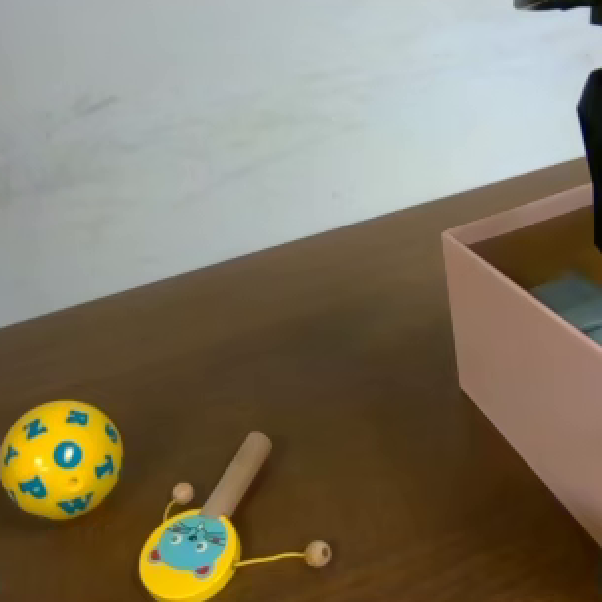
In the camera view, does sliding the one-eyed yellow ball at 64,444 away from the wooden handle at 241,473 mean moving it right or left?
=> Left
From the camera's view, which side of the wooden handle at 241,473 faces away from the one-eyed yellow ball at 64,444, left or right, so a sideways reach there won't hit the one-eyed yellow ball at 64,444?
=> Right
